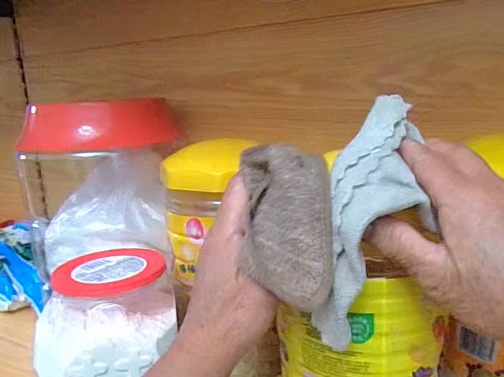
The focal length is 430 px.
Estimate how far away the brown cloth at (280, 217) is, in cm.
28.1
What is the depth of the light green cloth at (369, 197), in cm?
27.5
